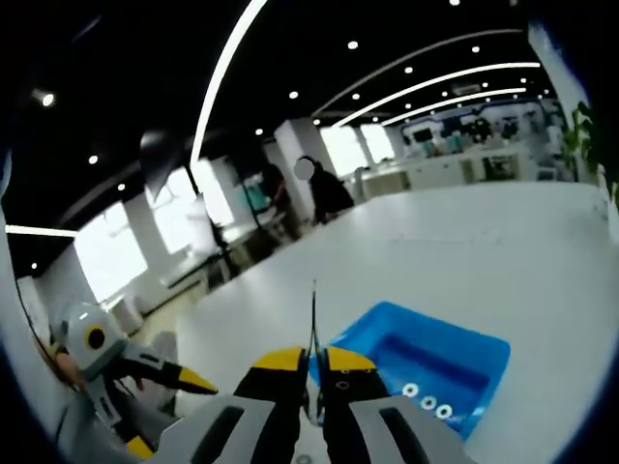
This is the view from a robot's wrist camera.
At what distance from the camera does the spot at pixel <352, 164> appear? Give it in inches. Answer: 194.9 in
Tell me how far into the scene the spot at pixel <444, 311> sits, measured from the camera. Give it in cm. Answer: 23.2 cm
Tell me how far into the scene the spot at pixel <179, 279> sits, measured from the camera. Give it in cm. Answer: 61.1 cm
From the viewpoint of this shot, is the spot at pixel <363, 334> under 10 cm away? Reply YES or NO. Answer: NO
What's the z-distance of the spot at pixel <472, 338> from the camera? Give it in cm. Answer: 13.0 cm
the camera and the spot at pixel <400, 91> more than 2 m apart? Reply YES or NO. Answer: YES
